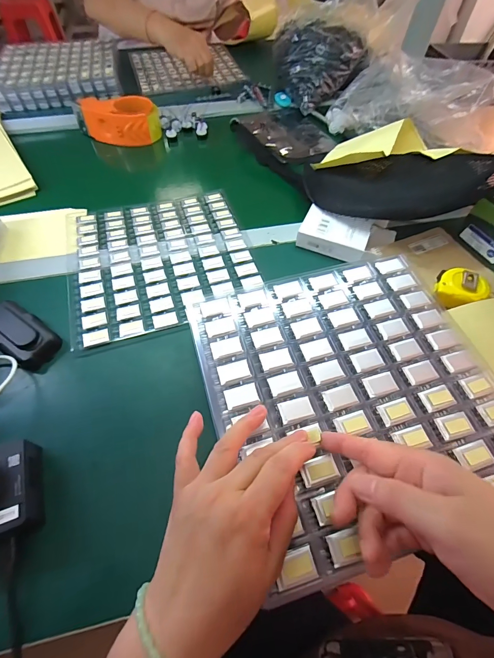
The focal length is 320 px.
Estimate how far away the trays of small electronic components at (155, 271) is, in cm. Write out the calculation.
Endpoints: (71, 305), (252, 256)
Actual span ~ 28.0 cm
Apparent span = sqrt((252 - 71)**2 + (305 - 256)**2) = 188 px
Distance = focal length * actual span / apparent span = 320 * 28.0 / 188 = 47.7 cm
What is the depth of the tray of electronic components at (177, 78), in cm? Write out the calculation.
Endpoints: (135, 77), (247, 76)
Actual span ~ 29.7 cm
Apparent span = sqrt((247 - 135)**2 + (77 - 76)**2) = 112 px
Distance = focal length * actual span / apparent span = 320 * 29.7 / 112 = 84.9 cm
